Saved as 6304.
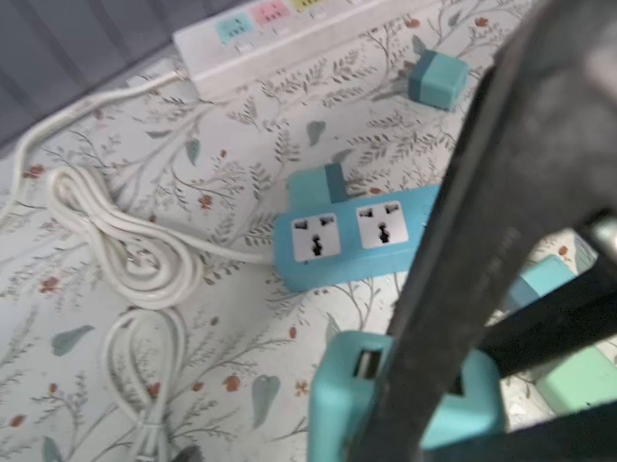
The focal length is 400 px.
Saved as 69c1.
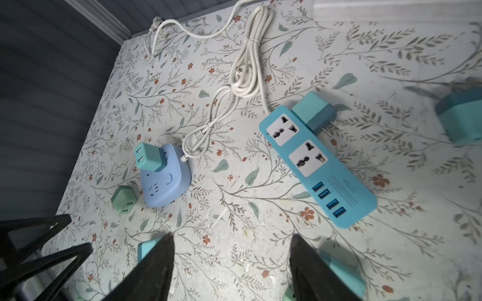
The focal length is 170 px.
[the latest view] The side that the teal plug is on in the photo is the left.
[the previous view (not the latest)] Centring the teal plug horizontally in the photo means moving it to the left.
